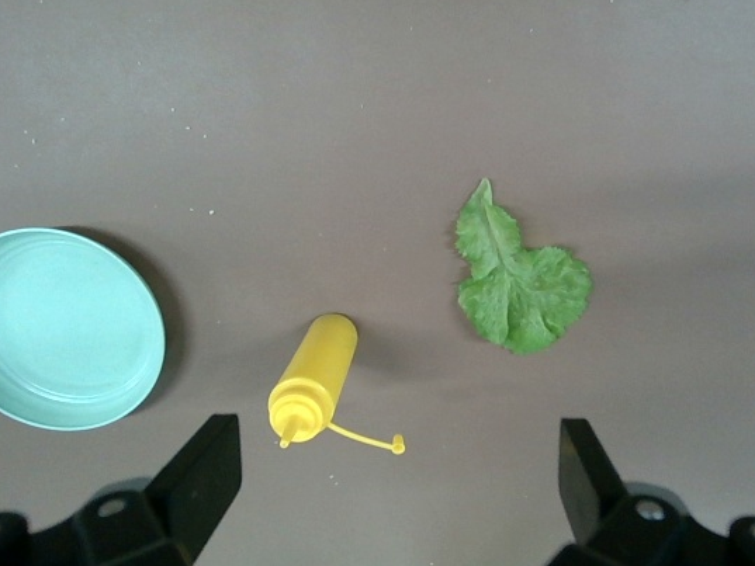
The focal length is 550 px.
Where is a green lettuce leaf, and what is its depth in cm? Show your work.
Pixel: (523, 294)
Endpoints: (456, 233), (565, 328)
Size in the image = sqrt((565 - 456)**2 + (328 - 233)**2) = 145 px
True size ~ 14.0 cm
Depth = focal length * true size / size in the image = 550 * 14.0 / 145 = 53.1 cm
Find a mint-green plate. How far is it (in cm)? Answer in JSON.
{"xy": [76, 334], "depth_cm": 51.5}
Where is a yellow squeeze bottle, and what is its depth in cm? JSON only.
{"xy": [304, 398], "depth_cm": 38.1}
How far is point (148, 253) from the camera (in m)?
0.50
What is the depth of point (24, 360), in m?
0.52
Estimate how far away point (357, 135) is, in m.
0.48
